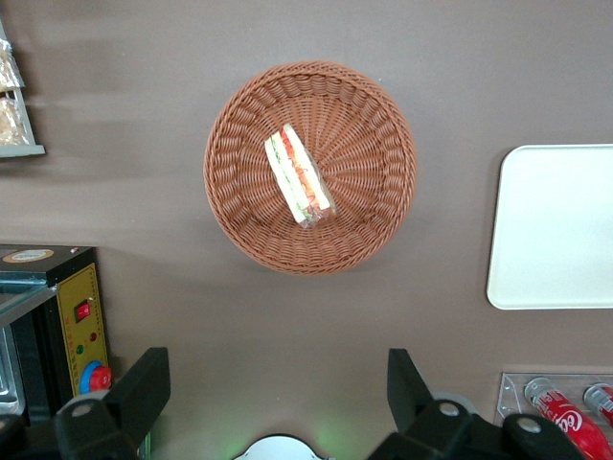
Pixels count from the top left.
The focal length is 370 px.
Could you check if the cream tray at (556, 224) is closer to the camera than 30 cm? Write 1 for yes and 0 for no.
0
